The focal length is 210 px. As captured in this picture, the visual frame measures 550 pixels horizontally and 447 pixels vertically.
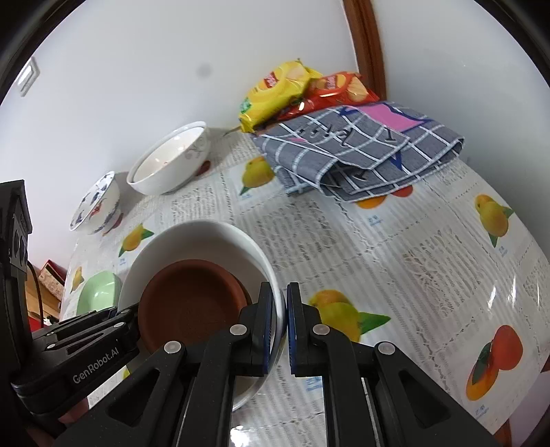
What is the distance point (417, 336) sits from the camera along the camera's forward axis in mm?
136

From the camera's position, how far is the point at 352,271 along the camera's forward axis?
0.191m

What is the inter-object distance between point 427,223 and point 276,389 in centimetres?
22.3

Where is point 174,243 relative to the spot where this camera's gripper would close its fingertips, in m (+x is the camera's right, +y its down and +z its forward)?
(-0.078, -0.030, 0.013)

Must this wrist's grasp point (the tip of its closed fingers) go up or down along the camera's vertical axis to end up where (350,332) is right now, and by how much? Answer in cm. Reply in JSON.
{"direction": "down", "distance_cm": 4.6}

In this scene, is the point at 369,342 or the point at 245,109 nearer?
the point at 369,342

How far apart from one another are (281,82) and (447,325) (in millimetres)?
432

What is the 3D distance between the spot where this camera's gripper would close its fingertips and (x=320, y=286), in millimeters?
73

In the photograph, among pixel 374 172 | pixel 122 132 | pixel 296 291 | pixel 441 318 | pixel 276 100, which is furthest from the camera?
pixel 122 132

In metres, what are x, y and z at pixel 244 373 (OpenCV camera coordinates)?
(-0.013, 0.051, 0.064)

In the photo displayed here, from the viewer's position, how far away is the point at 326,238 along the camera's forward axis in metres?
0.219

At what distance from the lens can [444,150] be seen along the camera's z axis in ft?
0.641

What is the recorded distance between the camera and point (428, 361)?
11.9cm

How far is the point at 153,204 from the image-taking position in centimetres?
37.0

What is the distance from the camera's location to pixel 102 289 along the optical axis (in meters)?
0.244

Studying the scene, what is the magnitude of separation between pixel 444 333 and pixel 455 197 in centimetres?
17.0

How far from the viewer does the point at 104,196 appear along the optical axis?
0.325 metres

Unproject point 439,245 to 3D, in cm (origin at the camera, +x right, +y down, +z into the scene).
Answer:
(16.5, 1.1, 17.4)

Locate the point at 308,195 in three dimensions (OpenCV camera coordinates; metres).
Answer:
(0.036, -0.048, 0.259)

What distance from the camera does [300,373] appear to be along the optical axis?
2.55 inches

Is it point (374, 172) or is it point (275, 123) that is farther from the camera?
point (275, 123)

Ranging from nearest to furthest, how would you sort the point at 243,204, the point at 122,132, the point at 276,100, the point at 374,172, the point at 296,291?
1. the point at 296,291
2. the point at 374,172
3. the point at 243,204
4. the point at 276,100
5. the point at 122,132

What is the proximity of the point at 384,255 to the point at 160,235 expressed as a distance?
0.648 ft

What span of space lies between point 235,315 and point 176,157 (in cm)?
28.5

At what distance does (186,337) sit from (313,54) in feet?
1.956

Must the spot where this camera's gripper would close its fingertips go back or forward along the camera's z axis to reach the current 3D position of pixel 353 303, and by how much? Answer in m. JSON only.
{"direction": "forward", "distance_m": 0.043}
